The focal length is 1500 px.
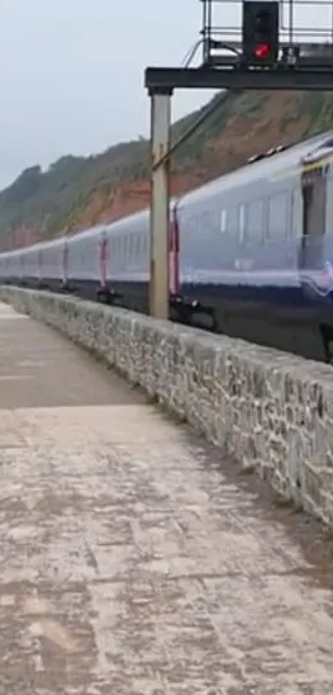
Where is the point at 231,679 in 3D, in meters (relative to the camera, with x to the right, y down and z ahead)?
(0.25, 1.29, 5.85)

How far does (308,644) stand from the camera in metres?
6.31

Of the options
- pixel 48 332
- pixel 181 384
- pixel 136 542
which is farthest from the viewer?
pixel 48 332

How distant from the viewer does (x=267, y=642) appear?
6.36 m

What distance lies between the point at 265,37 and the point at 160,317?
4.45 m

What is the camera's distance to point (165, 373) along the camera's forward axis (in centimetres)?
1638

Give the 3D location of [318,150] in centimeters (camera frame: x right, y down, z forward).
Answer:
(172, -223, 1695)

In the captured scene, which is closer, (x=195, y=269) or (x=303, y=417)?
(x=303, y=417)

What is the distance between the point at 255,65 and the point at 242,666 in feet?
51.9

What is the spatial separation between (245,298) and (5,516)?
12967 millimetres

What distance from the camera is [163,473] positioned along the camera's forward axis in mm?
11106

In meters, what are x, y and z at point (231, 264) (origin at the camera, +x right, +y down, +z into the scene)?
(1.01, -1.29, 23.35)

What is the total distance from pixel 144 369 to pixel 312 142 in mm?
3454

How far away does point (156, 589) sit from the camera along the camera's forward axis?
24.1ft

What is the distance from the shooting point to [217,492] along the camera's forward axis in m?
10.2

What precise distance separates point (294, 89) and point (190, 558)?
1478 centimetres

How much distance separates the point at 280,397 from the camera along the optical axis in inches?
386

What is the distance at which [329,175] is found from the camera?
1612 cm

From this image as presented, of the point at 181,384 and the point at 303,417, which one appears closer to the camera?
the point at 303,417

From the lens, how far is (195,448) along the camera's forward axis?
12623mm

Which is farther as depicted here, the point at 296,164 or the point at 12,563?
the point at 296,164

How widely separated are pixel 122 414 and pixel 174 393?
663mm

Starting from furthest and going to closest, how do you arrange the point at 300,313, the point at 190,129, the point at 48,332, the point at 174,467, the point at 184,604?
the point at 48,332, the point at 190,129, the point at 300,313, the point at 174,467, the point at 184,604
